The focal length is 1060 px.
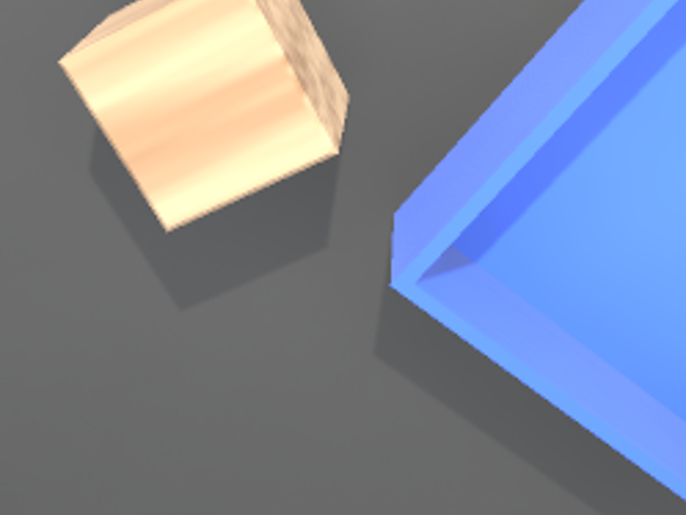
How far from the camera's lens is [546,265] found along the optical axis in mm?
231

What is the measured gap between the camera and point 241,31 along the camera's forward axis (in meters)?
0.179

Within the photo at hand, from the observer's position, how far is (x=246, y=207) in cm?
23.3

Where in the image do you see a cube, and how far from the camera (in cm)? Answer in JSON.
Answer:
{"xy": [213, 86], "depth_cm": 18.4}

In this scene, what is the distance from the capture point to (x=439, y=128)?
22.2 cm

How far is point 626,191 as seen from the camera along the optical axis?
222 millimetres

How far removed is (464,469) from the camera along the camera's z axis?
260 millimetres

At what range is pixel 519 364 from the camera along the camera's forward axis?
20.7 cm
